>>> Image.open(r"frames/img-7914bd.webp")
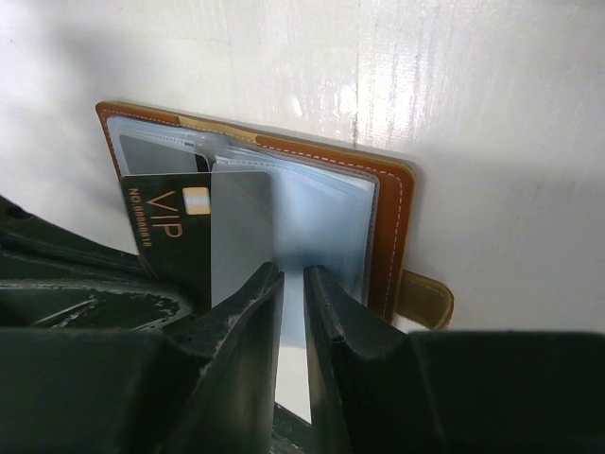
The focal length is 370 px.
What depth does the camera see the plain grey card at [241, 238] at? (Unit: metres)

0.150 metres.

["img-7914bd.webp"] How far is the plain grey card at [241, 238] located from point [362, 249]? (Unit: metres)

0.050 metres.

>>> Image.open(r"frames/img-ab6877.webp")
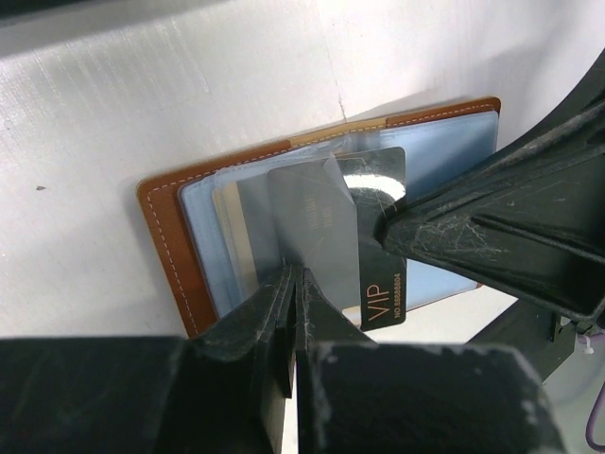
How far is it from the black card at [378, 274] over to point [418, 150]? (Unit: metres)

0.056 metres.

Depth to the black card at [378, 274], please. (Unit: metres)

0.167 metres.

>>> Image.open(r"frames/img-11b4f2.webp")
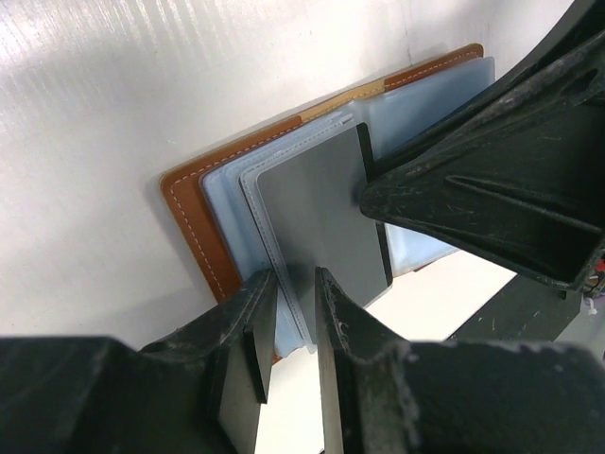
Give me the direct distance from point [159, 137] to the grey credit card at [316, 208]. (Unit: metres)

0.063 metres.

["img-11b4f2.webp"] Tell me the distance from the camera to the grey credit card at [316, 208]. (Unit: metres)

0.149 metres.

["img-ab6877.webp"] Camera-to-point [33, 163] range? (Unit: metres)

0.104 metres.

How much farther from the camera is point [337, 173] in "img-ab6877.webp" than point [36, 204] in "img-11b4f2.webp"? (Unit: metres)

0.035 metres.

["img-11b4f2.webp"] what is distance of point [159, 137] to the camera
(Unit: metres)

0.120 metres.

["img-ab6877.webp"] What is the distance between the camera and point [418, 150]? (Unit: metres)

0.157 metres.

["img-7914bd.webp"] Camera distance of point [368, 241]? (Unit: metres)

0.127 metres.

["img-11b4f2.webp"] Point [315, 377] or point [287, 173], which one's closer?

Point [287, 173].

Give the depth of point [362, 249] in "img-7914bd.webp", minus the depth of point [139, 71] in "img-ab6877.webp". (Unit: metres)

0.020 metres.

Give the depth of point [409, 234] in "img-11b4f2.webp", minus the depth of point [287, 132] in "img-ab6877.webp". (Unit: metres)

0.042 metres.

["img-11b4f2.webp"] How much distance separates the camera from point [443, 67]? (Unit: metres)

0.172 metres.

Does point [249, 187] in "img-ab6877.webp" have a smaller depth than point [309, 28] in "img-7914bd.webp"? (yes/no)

No.

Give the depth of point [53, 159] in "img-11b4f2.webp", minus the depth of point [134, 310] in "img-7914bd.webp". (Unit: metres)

-0.051 metres.

